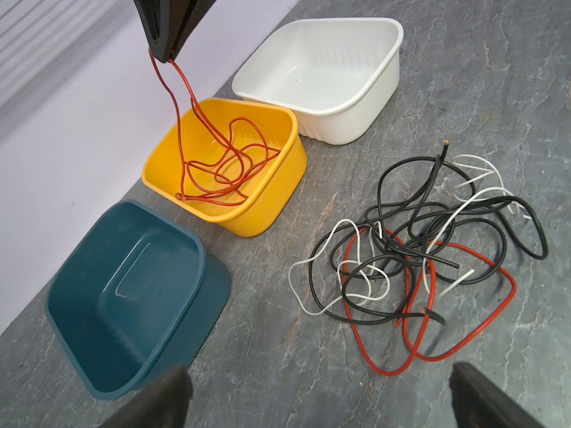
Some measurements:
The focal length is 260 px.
**What horizontal direction, left or right, takes the yellow bin at 248,218 to the deep teal plastic tub at 138,290 in this picture?
A. right
B. left**
B

**With respect to the image's vertical axis, is the deep teal plastic tub at 138,290 displaced down or up from the yellow bin at 248,218?
A. down
B. up**
A

